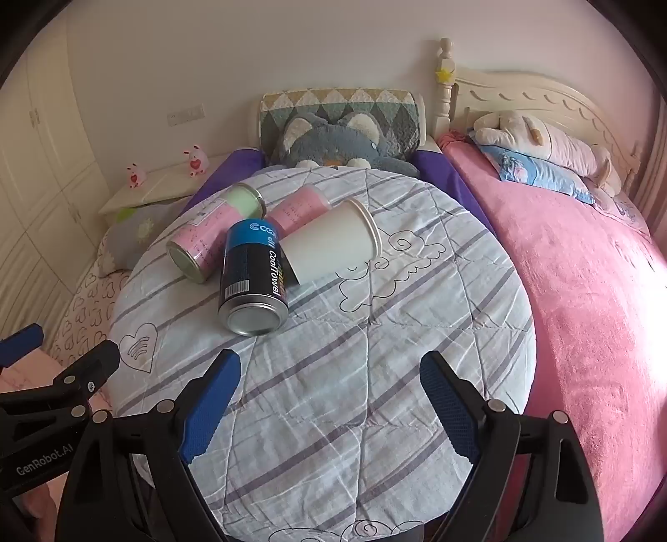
Question: Please tell me the depth of the spot at (302,366) as seen from the camera. Tell me briefly.
Answer: Roughly 22.1 cm.

Question: camera to the pink container located at (300,208) distance pls
Tell me briefly.
Answer: About 28.9 cm.

Question: Which is farther from the spot the photo was taken from, the spot at (337,381) or the spot at (111,302)? Tell me briefly.
Answer: It's the spot at (111,302).

Question: Distance from the spot at (380,219) to the pink container located at (300,208)? Tell me briefly.
Answer: Roughly 12.2 cm.

Question: What's the distance from my viewpoint to the spot at (282,416)? Tell me briefly.
Answer: The depth is 19.1 cm.

Question: Can you tell me which is farther away, the spot at (353,415) or the spot at (380,219)? Tell me briefly.
Answer: It's the spot at (380,219).

